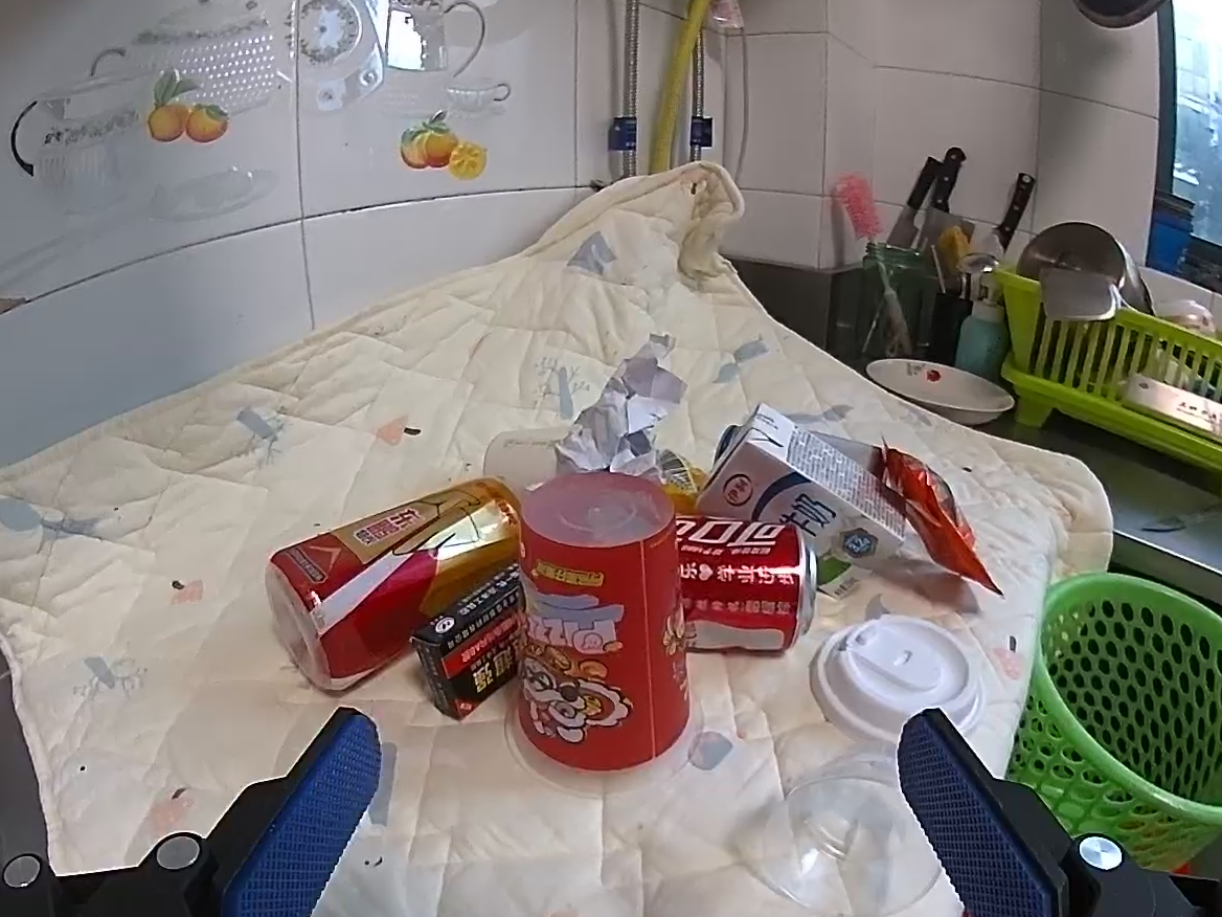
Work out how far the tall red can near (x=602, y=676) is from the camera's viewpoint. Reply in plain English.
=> 0.232 meters, roughly.
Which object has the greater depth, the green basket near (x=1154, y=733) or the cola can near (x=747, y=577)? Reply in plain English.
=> The green basket, it's more distant.
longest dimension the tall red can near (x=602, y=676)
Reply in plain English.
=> Around 0.120 meters long.
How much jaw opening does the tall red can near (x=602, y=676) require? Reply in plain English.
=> Around 0.059 meters, I'd say.
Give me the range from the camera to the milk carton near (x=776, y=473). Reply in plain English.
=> It's 0.332 meters away.
